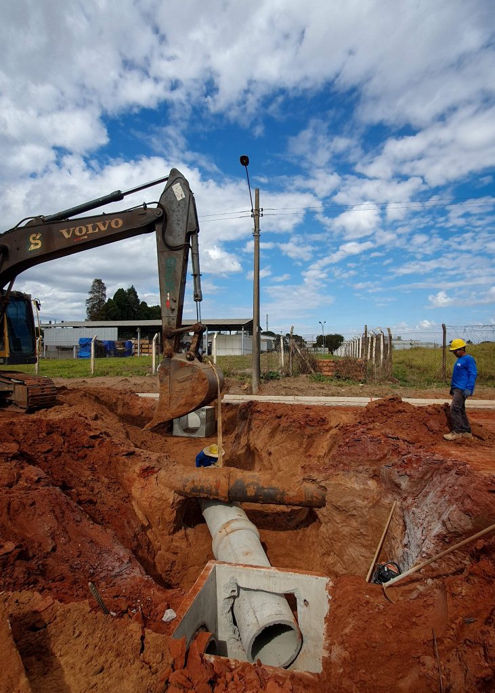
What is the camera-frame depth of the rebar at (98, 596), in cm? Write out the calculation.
Opposite edges: (88, 582), (108, 615)
Physical size across the line of sight ≈ 32.8 cm
Size in pixels = √((108 − 88)² + (615 − 582)²) = 39 px
Focal length ≈ 400 px
Distance = focal length × physical size ÷ size in pixels = 400 × 32.8 ÷ 39 = 336.4 cm
